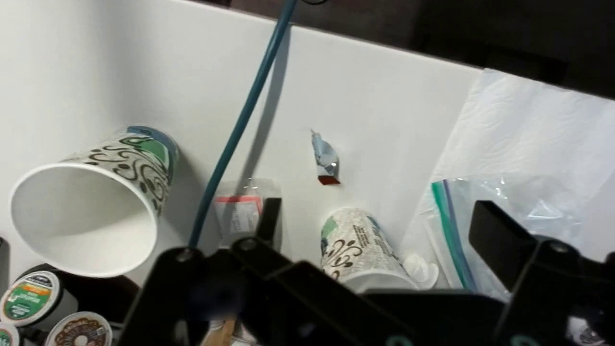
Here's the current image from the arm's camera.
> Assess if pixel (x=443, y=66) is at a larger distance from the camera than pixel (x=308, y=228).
No.
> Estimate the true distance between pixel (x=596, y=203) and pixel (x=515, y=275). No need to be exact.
35 centimeters.
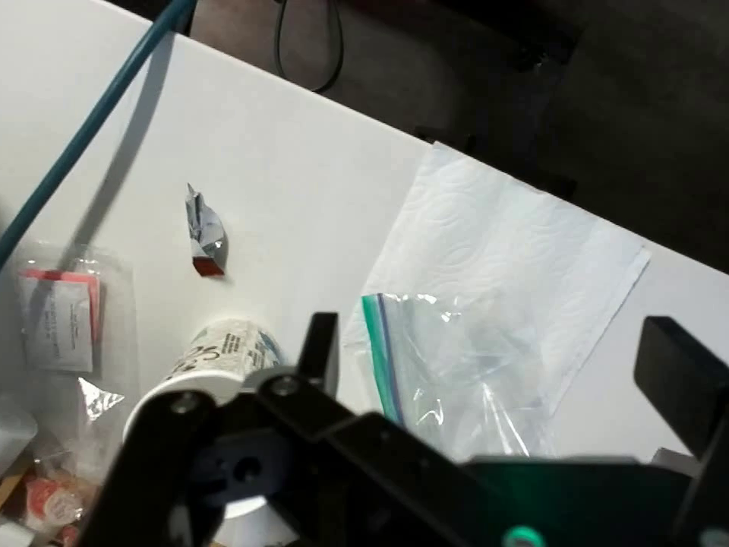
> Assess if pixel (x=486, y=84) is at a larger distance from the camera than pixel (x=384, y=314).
Yes.
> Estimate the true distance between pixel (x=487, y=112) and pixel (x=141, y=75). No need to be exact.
100 centimeters.
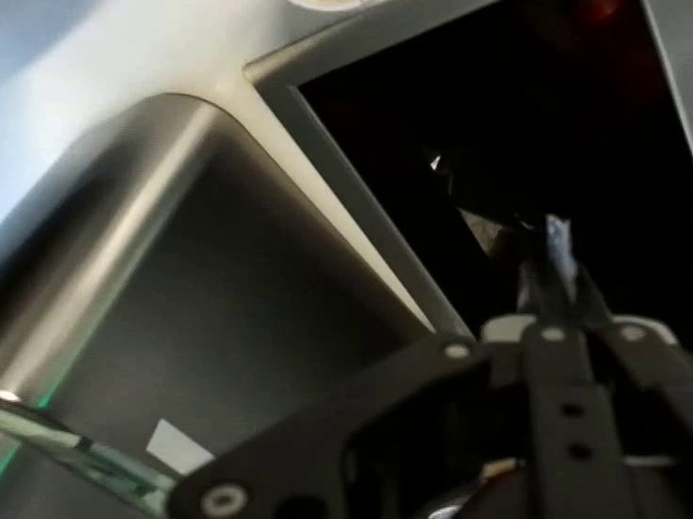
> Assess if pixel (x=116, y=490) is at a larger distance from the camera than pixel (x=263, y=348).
No.
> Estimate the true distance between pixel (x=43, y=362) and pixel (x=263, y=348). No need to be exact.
10 centimeters.
